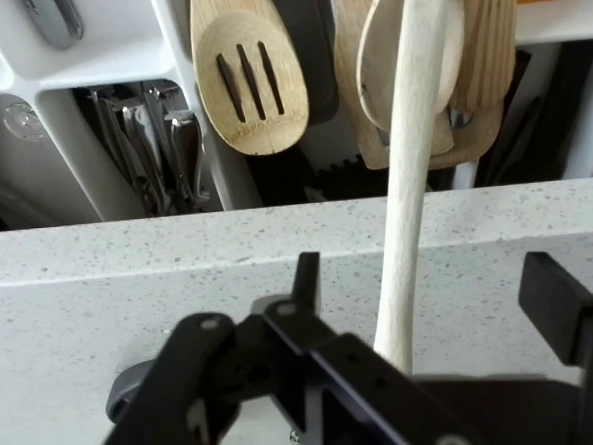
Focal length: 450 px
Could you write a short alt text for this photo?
A robot gripper above a speckled pale counter, with an open drawer of wooden and metal utensils beyond it.
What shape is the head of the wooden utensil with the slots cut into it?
Its head is a rounded oval.
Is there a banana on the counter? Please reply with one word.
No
Camera-to-wooden slotted spoon at (251, 132) range, in millimeters? Roughly is fine. Return JSON.
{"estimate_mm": 268}
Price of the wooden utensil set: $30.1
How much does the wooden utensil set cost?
The wooden utensil set costs $30.1.
Depth-wise, the serving spoon at (406, 186) or pixel (15, 24): which comes first? Return JSON.
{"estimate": "serving spoon at (406, 186)"}
